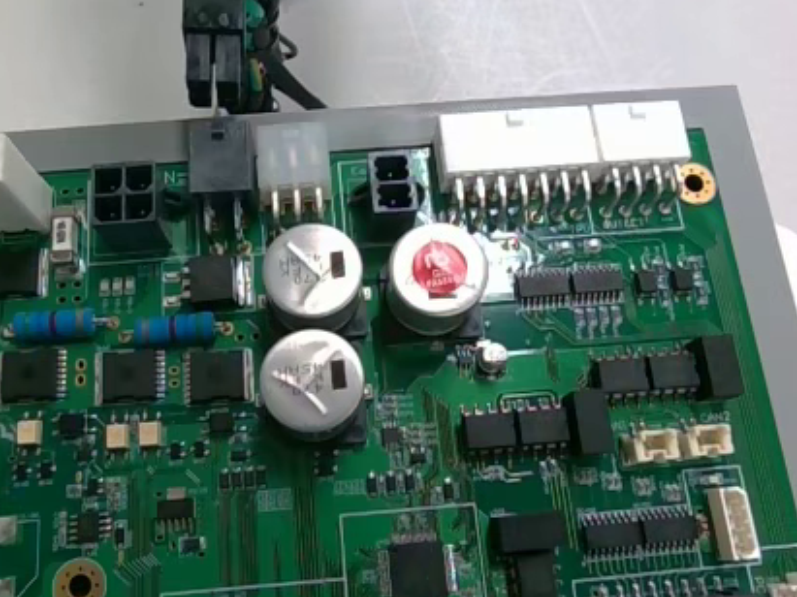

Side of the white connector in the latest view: right.
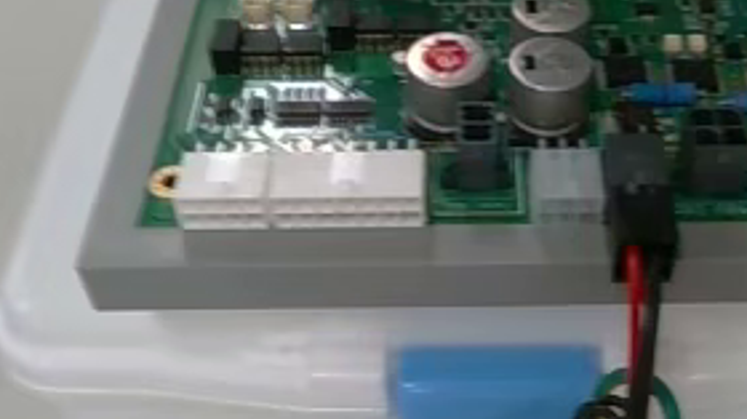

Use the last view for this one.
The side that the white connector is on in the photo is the left.
